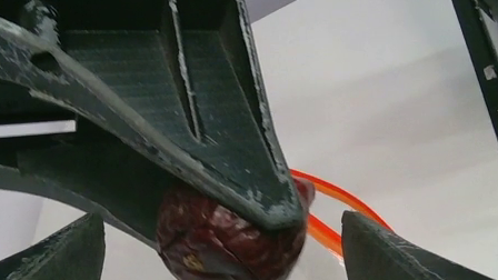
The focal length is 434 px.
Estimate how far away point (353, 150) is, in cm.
43.6
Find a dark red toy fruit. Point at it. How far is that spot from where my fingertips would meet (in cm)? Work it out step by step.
Where the fingertips would meet: pixel (222, 223), depth ≈ 14.9 cm
Dark red toy fruit: pixel (226, 260), depth ≈ 12.5 cm
Ahead = object depth - fingertip depth = 12.5 - 14.9 = -2.4 cm
Right of the fingertips ≈ 0.1 cm
Down from the fingertips ≈ 0.8 cm
Distance = √(ahead² + right² + down²) = √((-2.4)² + 0.1² + 0.8²) = 2.5 cm
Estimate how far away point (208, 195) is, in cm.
12.4
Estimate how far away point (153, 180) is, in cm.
16.9
